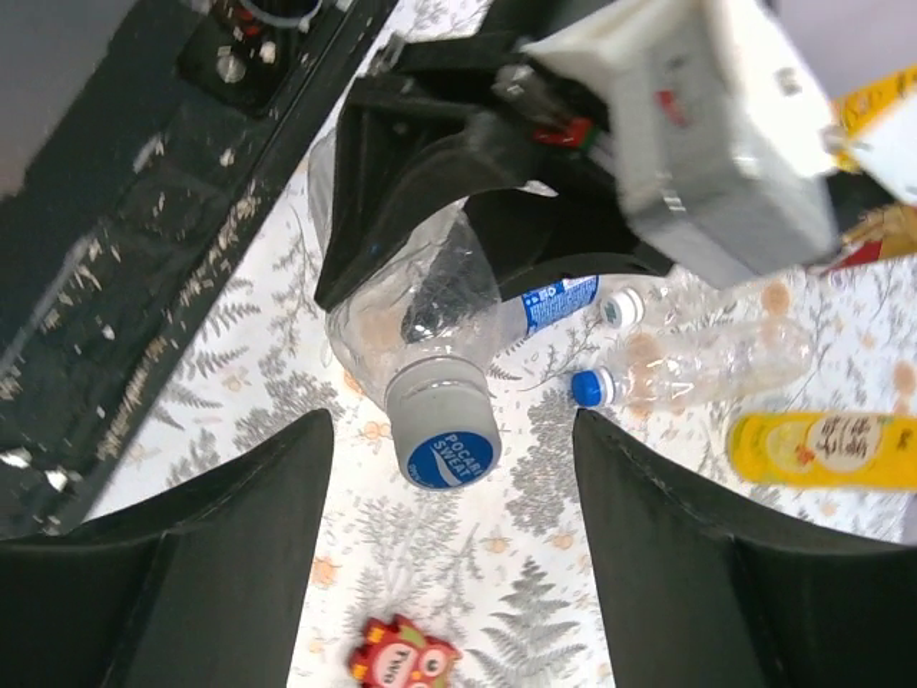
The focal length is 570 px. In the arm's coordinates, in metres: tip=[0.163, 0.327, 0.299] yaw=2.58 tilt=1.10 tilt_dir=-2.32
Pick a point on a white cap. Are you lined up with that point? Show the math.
White cap: at (437, 400)
Going straight down, the gripper lands at: (452, 423)
Error right in the picture ≈ -0.003 m
Error up in the picture ≈ 0.006 m
Picture right, in the arm's axes = (cos(yaw), sin(yaw)) = (cos(2.58), sin(2.58)) = (-0.846, 0.533)
Picture up, in the arm's axes = (-sin(yaw), cos(yaw)) = (-0.533, -0.846)
Move = error right × picture right + error up × picture up = -0.003 × (-0.846, 0.533) + 0.006 × (-0.533, -0.846) = (-0.001, -0.007) m
Target = tip + move = (0.163, 0.327) + (-0.001, -0.007) = (0.162, 0.320) m
Length of the move = √((-0.001)² + (-0.007)²) = 0.007 m
Lined up (within 0.02 m)? 0.007 < 0.02, so yes
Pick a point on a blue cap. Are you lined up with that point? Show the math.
Blue cap: at (588, 386)
Going straight down, the gripper lands at: (452, 423)
Error right in the picture ≈ 0.202 m
Error up in the picture ≈ 0.049 m
Picture right, in the arm's axes = (cos(yaw), sin(yaw)) = (cos(2.58), sin(2.58)) = (-0.846, 0.533)
Picture up, in the arm's axes = (-sin(yaw), cos(yaw)) = (-0.533, -0.846)
Move = error right × picture right + error up × picture up = 0.202 × (-0.846, 0.533) + 0.049 × (-0.533, -0.846) = (-0.197, 0.066) m
Target = tip + move = (0.163, 0.327) + (-0.197, 0.066) = (-0.034, 0.393) m
Length of the move = √((-0.197)² + 0.066²) = 0.208 m
Lined up (within 0.02 m)? 0.208 ≥ 0.02, so no
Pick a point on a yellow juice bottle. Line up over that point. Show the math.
Yellow juice bottle: at (800, 450)
Going straight down, the gripper lands at: (452, 423)
Error right in the picture ≈ 0.370 m
Error up in the picture ≈ -0.002 m
Picture right, in the arm's axes = (cos(yaw), sin(yaw)) = (cos(2.58), sin(2.58)) = (-0.846, 0.533)
Picture up, in the arm's axes = (-sin(yaw), cos(yaw)) = (-0.533, -0.846)
Move = error right × picture right + error up × picture up = 0.370 × (-0.846, 0.533) + (-0.002) × (-0.533, -0.846) = (-0.312, 0.199) m
Target = tip + move = (0.163, 0.327) + (-0.312, 0.199) = (-0.149, 0.526) m
Length of the move = √((-0.312)² + 0.199²) = 0.370 m
Lined up already (within 0.02 m)? 0.370 ≥ 0.02, so no
